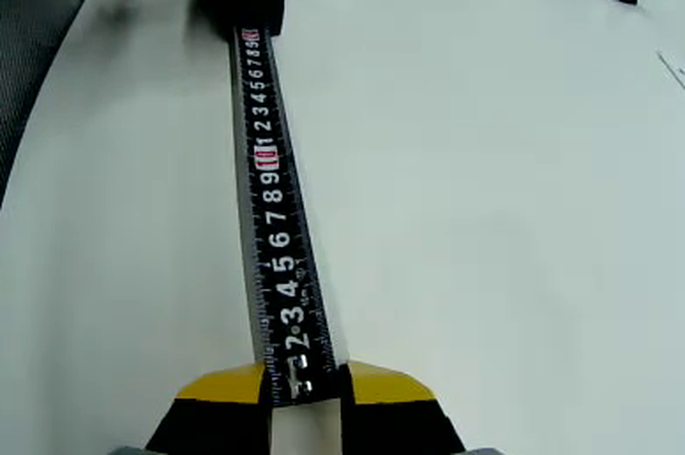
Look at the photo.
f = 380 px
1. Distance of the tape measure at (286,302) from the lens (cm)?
around 12.6 centimeters
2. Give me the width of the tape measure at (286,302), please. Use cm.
around 2.4 centimeters
